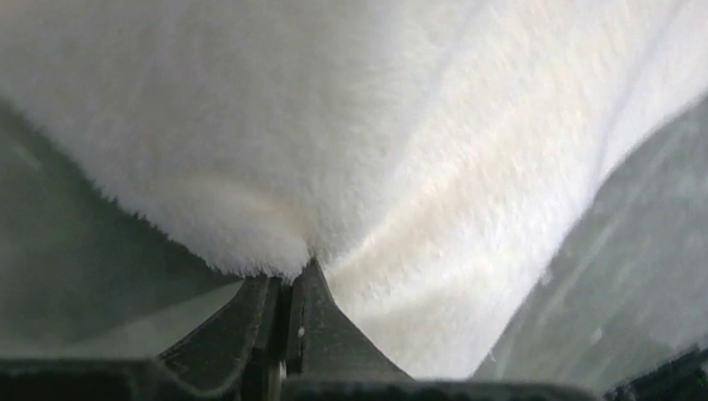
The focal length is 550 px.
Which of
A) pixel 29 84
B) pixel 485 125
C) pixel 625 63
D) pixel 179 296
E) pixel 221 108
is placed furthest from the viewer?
pixel 625 63

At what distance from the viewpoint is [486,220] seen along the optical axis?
0.561 ft

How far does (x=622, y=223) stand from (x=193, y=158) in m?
0.229

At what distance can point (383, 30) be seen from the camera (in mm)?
127

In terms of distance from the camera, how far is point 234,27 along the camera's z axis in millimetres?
109

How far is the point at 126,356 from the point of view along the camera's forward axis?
0.139 metres

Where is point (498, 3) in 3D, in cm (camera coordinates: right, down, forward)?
(3.7, -5.1, 14.5)

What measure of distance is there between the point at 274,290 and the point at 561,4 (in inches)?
4.50

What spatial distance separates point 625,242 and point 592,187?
0.341 ft

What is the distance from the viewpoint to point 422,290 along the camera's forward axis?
16.8 centimetres

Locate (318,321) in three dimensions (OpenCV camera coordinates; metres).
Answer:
(-0.006, 0.021, 0.096)

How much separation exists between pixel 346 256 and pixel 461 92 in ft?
0.178

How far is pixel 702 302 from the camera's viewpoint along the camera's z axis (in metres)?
0.431

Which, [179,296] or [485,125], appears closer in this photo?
[179,296]

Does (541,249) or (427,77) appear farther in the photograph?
(541,249)

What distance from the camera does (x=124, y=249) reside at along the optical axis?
0.124 metres

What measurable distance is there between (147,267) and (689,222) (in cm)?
31.2

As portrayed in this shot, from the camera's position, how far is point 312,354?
0.081 metres

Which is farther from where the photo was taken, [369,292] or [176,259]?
[369,292]

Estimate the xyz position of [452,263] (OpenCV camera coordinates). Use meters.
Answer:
(0.030, 0.019, 0.170)

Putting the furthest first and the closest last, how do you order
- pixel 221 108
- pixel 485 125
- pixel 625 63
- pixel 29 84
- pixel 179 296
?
pixel 625 63, pixel 485 125, pixel 179 296, pixel 221 108, pixel 29 84

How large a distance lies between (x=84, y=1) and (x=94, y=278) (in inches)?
2.47

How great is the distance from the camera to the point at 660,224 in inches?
11.93
